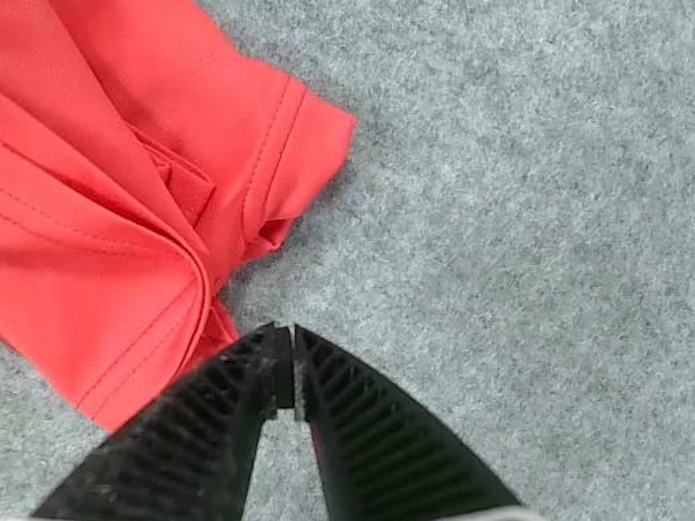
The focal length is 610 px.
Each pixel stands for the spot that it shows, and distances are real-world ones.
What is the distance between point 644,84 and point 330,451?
0.218m

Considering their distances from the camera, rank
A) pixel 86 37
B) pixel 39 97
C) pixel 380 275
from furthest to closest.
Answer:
pixel 380 275 → pixel 86 37 → pixel 39 97

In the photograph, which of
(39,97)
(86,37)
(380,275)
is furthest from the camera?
(380,275)

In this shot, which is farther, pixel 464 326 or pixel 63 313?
pixel 464 326

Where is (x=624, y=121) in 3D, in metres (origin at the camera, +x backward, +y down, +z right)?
(-0.251, -0.056, 0.111)

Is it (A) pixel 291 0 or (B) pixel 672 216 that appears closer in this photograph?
(A) pixel 291 0

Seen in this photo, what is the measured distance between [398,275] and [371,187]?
36mm

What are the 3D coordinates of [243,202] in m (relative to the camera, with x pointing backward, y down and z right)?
(-0.206, -0.020, -0.035)

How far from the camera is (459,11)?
23.2 cm

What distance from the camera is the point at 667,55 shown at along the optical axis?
251 millimetres

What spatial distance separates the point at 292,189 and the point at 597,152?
128 mm

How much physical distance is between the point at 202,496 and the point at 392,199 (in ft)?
0.546

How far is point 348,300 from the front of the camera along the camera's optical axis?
0.791ft

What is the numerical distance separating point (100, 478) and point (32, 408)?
0.529 ft

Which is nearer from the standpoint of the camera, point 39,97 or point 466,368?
point 39,97

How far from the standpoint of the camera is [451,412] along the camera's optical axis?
0.257 metres

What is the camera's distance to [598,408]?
26.9 cm

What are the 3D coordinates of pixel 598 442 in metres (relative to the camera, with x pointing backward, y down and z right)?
(-0.272, 0.079, 0.109)

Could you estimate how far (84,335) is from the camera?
0.189 m

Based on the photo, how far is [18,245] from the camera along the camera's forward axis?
17.3 cm

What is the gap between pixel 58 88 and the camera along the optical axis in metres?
0.177

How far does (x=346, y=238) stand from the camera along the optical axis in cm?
23.7

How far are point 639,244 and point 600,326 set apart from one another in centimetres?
3.8
